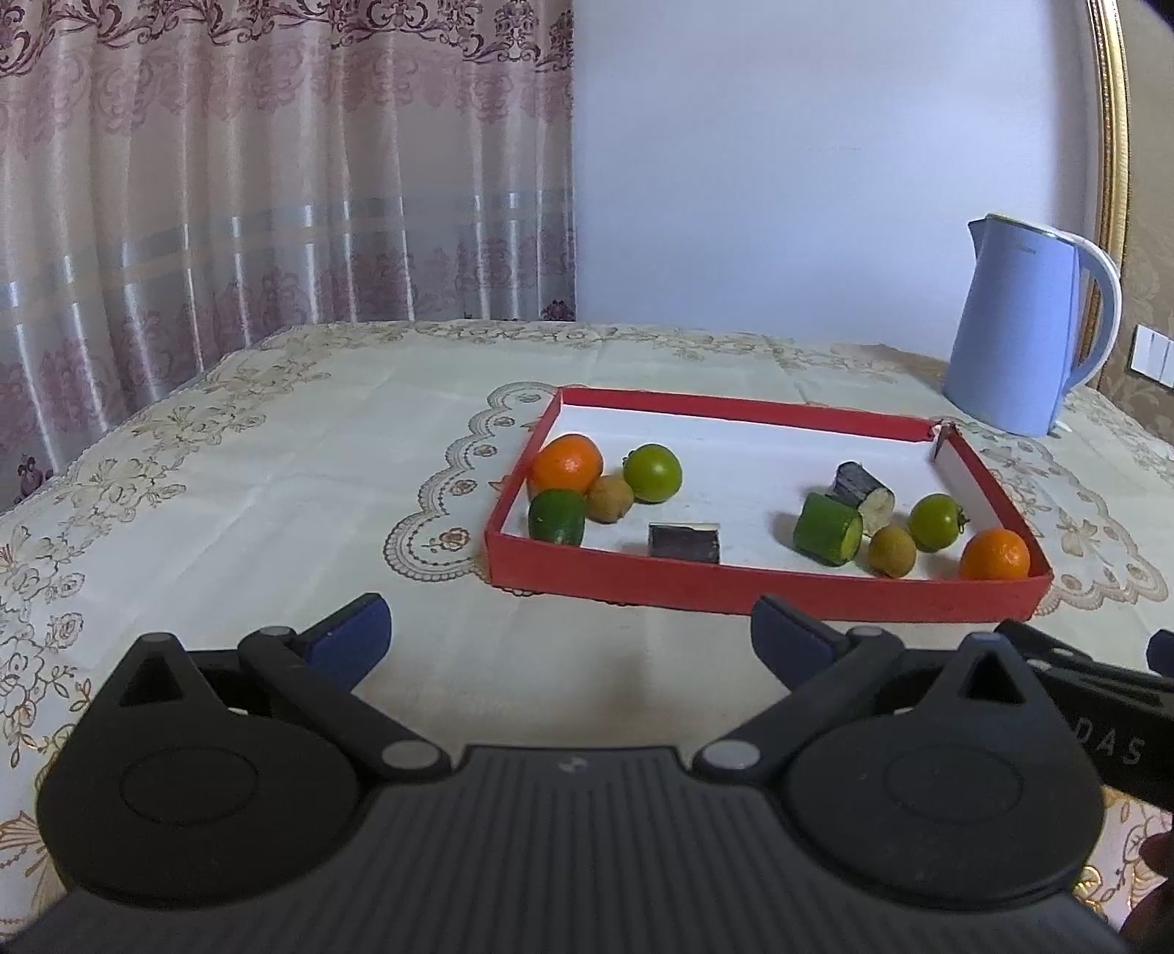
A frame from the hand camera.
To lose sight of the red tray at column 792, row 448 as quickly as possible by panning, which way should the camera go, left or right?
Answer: Left
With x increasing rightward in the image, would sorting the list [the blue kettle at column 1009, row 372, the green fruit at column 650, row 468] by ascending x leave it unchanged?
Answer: No
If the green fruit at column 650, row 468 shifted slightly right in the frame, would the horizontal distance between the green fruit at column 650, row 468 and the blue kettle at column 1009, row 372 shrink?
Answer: Yes
